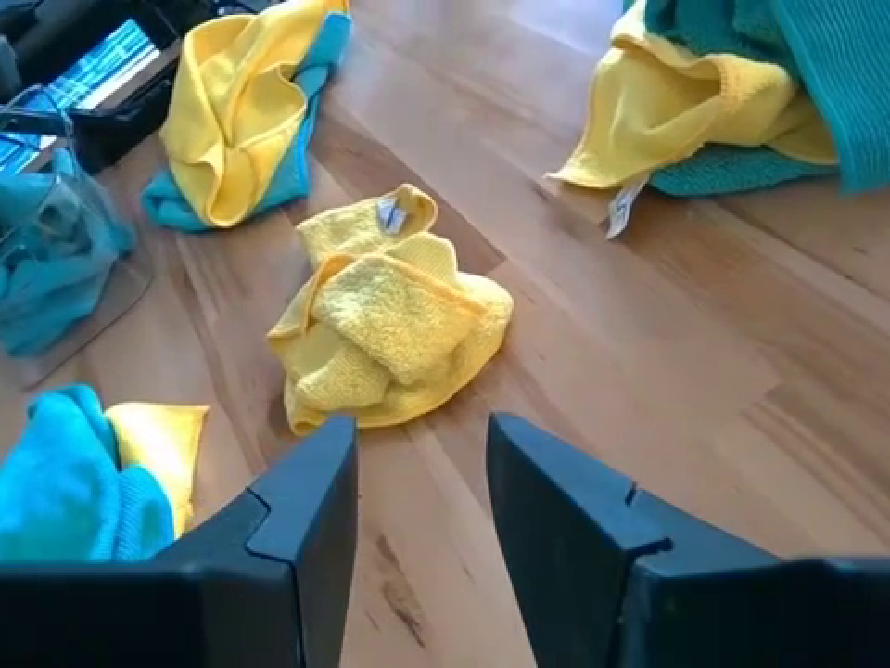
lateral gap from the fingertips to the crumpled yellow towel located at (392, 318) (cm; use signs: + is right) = -0.2
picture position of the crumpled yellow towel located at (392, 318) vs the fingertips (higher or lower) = higher
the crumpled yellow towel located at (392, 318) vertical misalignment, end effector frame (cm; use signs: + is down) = 3.8
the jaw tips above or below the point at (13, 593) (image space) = above
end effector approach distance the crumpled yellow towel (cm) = 17.7
